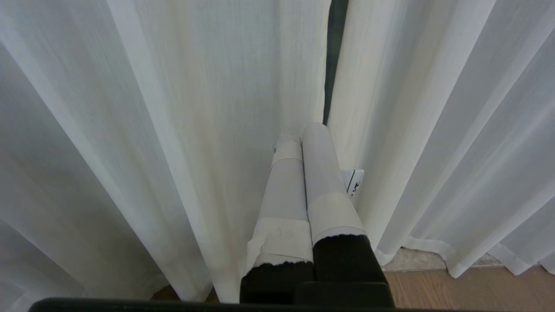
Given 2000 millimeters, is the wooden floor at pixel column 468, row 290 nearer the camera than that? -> Yes.
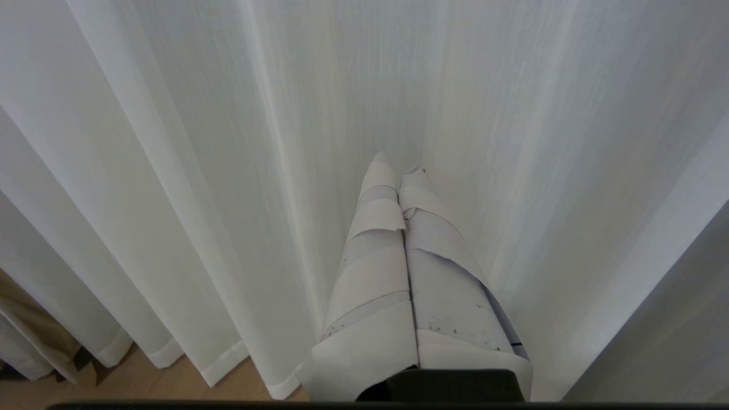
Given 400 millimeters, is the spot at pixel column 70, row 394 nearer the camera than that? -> No.
